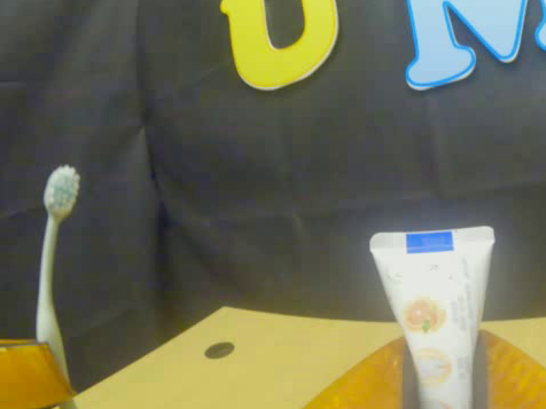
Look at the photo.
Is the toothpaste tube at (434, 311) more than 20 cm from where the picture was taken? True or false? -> False.
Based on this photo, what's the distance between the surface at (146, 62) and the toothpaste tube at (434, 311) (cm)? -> 108.1 cm.
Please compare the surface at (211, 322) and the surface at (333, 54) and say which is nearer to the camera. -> The surface at (333, 54).
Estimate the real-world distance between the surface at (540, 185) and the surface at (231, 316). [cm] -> 61.5 cm.
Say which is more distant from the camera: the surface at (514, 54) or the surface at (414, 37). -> The surface at (414, 37).
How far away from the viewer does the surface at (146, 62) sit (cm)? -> 96.4 cm.
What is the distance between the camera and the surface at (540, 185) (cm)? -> 36.5 cm.
